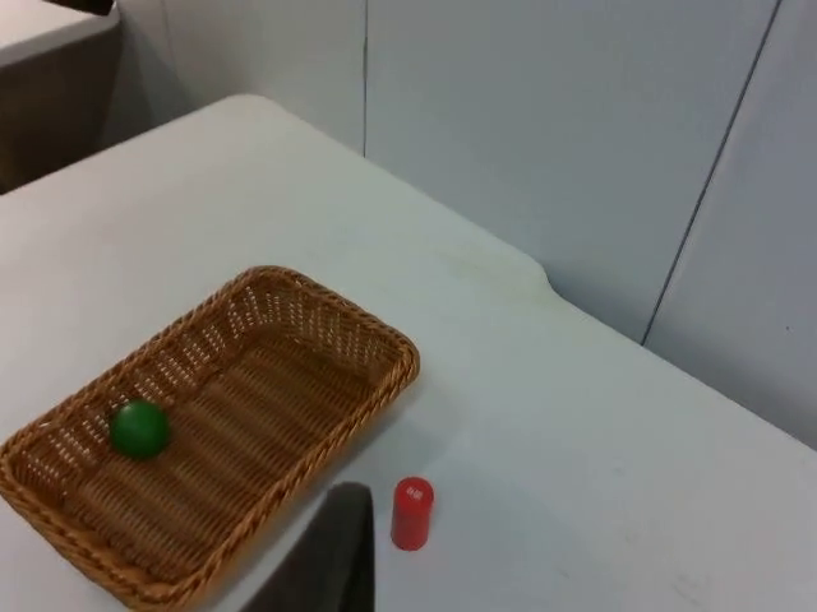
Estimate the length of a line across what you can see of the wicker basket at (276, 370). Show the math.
True size ≈ 30.7 cm
Edge pixels: (66, 557), (327, 289)
Apparent size = sqrt((327 - 66)^2 + (557 - 289)^2) = 374 px
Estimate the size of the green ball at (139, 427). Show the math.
True size ≈ 4.5 cm
Edge pixels: (139, 400), (139, 458)
Apparent size = 458 - 400 = 58 px
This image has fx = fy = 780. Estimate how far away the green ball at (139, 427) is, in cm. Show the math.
Distance = focal length * true size / apparent size = 780 * 4.5 / 58 = 60.5 cm
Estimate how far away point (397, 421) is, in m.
0.69
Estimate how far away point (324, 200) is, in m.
0.92
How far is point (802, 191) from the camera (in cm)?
62.0
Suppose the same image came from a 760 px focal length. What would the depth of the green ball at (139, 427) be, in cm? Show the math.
Distance = focal length * true size / apparent size = 760 * 4.5 / 58 = 59.0 cm
